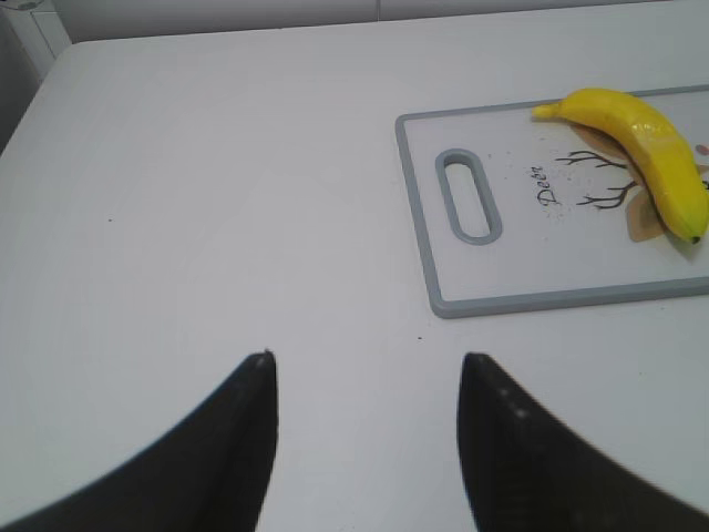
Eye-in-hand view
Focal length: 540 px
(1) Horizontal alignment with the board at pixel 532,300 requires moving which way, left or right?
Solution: Right.
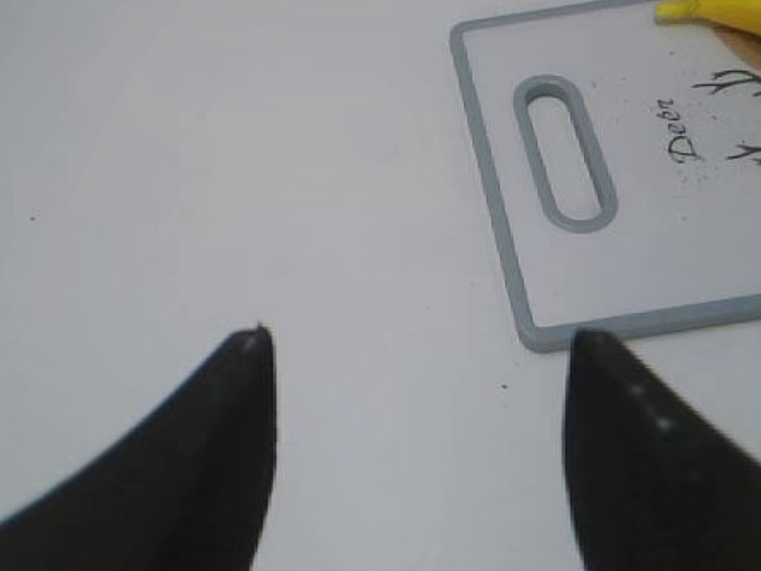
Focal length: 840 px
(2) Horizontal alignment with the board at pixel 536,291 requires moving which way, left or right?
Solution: Right.
